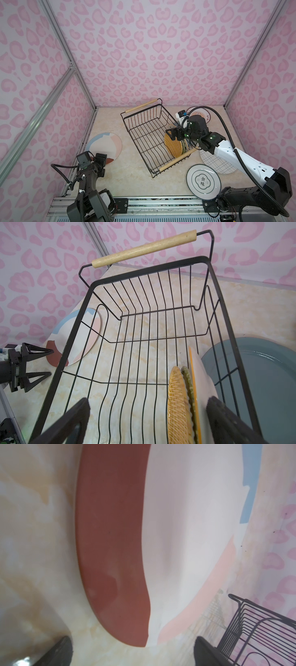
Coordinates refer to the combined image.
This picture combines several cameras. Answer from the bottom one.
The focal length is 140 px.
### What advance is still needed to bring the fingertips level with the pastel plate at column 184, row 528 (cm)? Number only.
6.5

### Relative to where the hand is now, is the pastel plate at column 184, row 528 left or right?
right

